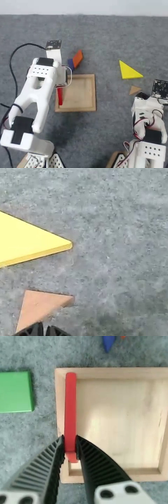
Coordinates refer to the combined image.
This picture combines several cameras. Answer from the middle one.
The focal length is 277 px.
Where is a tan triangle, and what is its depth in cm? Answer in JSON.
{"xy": [41, 308], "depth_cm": 19.7}
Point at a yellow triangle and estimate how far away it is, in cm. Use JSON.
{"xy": [13, 236], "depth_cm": 22.3}
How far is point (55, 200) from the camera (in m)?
0.246
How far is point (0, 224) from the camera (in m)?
0.230
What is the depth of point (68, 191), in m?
0.249
